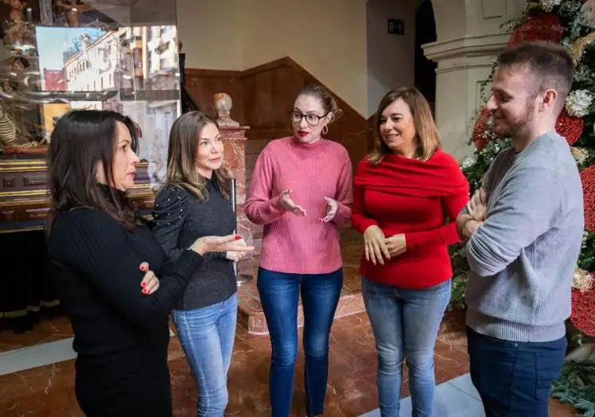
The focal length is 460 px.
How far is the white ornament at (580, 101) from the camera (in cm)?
246.7
